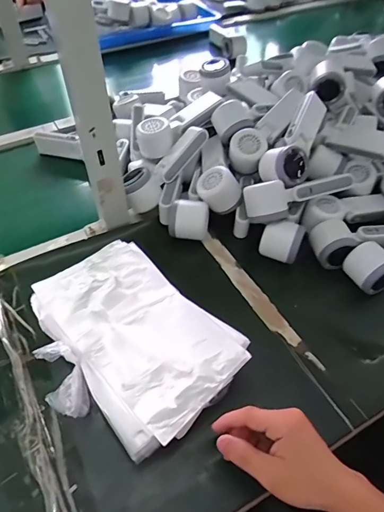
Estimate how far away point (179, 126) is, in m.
0.633
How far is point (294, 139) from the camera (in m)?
0.559
